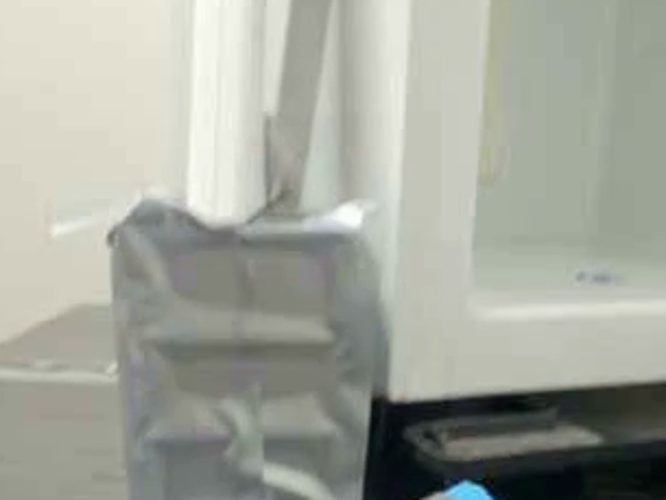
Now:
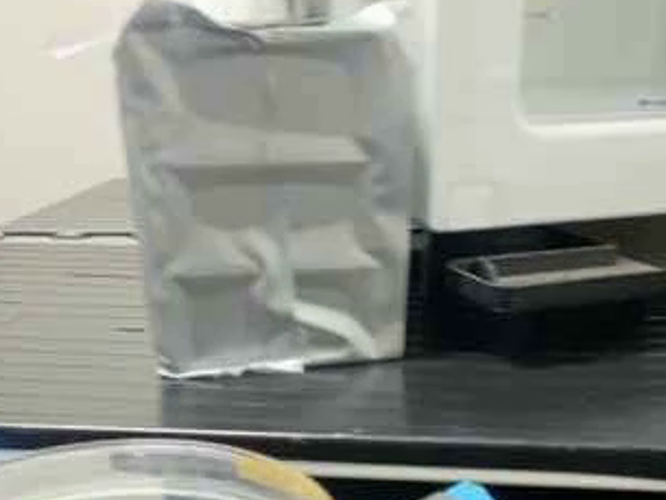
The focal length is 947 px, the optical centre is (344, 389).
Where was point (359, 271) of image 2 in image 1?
[323, 437]
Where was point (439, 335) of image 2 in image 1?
[390, 499]
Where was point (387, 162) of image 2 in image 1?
[352, 341]
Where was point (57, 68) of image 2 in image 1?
[31, 194]
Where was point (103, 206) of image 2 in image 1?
[72, 333]
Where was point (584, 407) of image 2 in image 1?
out of view
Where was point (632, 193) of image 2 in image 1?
[569, 368]
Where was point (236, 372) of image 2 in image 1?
out of view
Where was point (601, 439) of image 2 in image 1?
out of view
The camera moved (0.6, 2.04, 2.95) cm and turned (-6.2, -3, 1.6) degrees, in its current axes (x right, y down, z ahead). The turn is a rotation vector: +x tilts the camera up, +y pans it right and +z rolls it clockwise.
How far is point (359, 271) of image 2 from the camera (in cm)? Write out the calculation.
Same point in image 1: (323, 437)
Lens distortion: small
With the camera's turn undone = (323, 437) rotated by (6.2, 3, -1.6) degrees = (373, 334)
Parallax in y = 334 − 271 = 63 px
Pixels from centre = 334 − 389 = -55 px
Depth = (focal length × move down − pixels from centre × move ahead) / parallax = (947 × 2.04 − (-55) × 2.95) / 63 = (1931.88 − (-162.25)) / 63 = 2094.13 / 63 = 33.2 cm
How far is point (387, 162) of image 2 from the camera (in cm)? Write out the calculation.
Same point in image 1: (352, 341)
Lens distortion: small
With the camera's turn undone = (352, 341) rotated by (6.2, 3, -1.6) degrees = (399, 236)
Parallax in y = 236 − 162 = 74 px
Pixels from centre = 236 − 389 = -153 px
Depth = (focal length × move down − pixels from centre × move ahead) / parallax = (947 × 2.04 − (-153) × 2.95) / 74 = (1931.88 − (-451.35)) / 74 = 2383.23 / 74 = 32.2 cm
